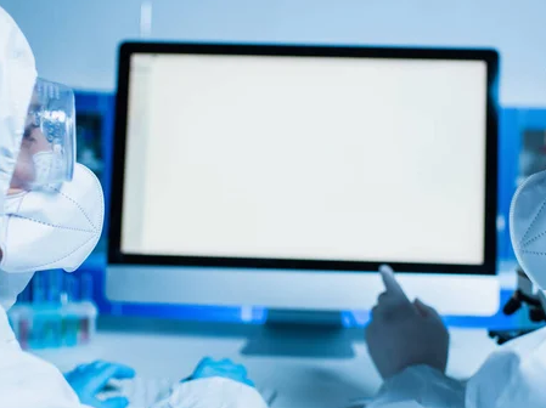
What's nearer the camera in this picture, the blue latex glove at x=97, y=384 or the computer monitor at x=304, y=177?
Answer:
Going with the blue latex glove.
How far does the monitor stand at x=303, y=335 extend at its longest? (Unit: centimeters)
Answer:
It's about 20.7 cm long.
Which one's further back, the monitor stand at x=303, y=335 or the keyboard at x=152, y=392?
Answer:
The monitor stand, it's more distant.
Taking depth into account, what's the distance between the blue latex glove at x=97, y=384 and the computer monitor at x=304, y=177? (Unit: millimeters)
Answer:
About 436 mm, straight-line.
